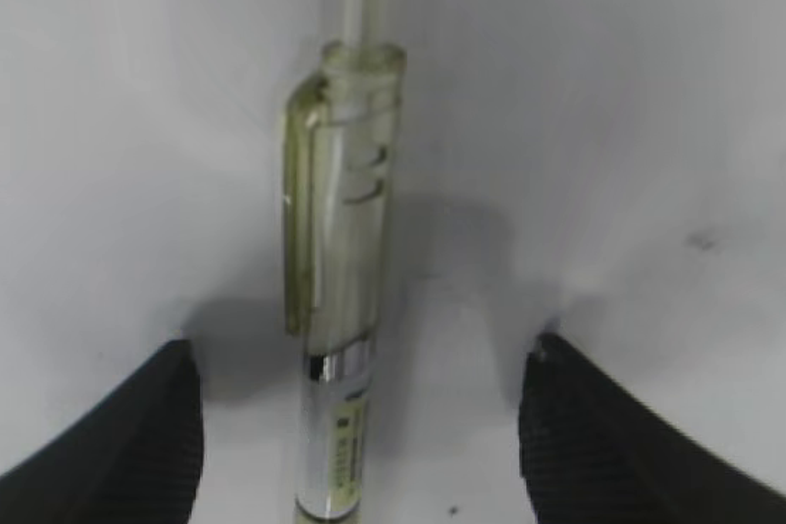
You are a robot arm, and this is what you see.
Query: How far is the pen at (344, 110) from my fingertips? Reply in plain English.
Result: Measured at the fingertips, my distance to the pen at (344, 110) is 2.0 inches.
